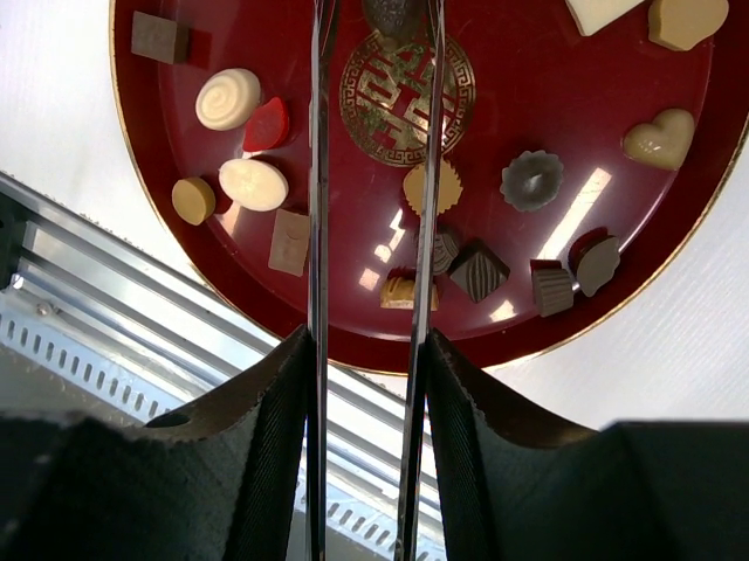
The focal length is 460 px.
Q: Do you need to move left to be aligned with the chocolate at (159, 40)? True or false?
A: True
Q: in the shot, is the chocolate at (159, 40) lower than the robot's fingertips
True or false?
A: False.
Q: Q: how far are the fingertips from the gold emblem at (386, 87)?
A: Something like 14.5 centimeters.
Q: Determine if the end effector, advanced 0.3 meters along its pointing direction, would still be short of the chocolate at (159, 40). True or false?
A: False
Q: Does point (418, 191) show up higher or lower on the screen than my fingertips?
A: Point (418, 191) is higher in the photo.
